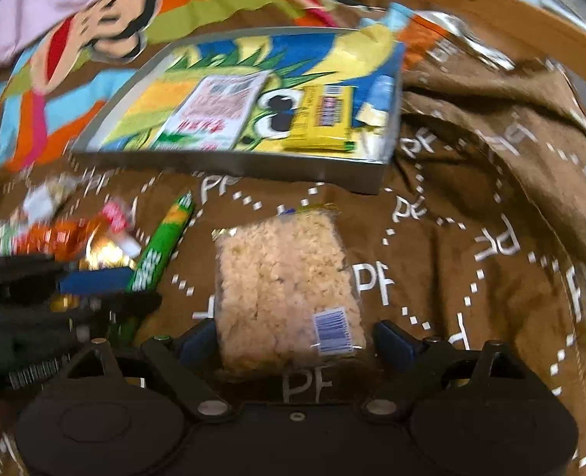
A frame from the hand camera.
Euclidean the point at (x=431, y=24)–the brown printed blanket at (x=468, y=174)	0.241 m
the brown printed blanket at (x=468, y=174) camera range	0.165 m
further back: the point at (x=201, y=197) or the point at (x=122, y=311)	the point at (x=201, y=197)
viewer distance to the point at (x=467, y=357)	0.068 m
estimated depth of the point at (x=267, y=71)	0.294 m
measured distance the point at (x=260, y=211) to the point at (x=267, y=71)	0.200 m
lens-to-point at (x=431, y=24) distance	0.249 m
